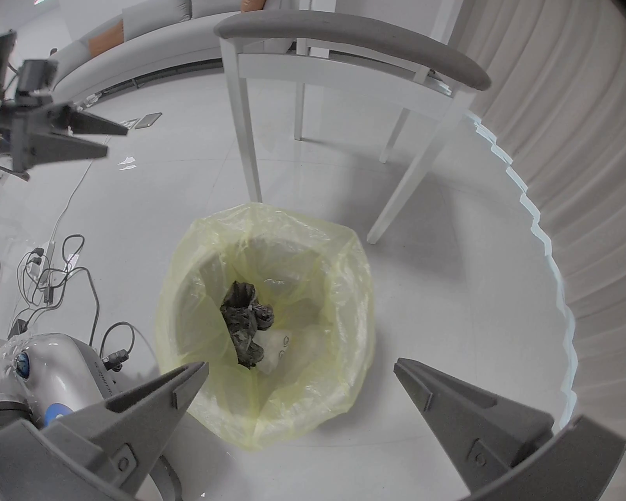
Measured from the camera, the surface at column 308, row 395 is 0.181 m away.
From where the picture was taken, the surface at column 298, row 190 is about 0.613 m away.
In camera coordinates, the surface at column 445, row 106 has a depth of 0.220 m.
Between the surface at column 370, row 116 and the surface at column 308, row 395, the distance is 1.117 m.
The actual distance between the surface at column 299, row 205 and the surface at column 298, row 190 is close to 0.063 m.
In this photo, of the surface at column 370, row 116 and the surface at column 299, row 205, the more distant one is the surface at column 370, row 116.
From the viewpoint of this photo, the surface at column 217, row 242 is 0.233 m away.
